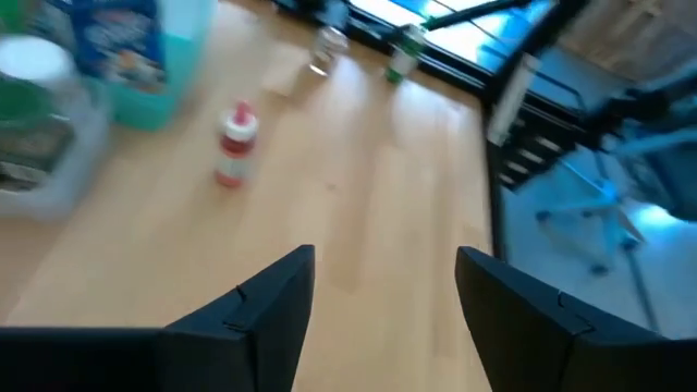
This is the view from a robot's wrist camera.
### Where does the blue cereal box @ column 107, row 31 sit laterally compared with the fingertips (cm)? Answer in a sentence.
The TCP must translate sideways to align with the blue cereal box, by 23.4 centimeters to the left.

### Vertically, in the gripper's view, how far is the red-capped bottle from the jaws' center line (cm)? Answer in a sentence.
In the wrist camera image, the vertical offset of the red-capped bottle from the gripper's pointing line is 1.0 centimeters up.

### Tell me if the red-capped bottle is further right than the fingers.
nope

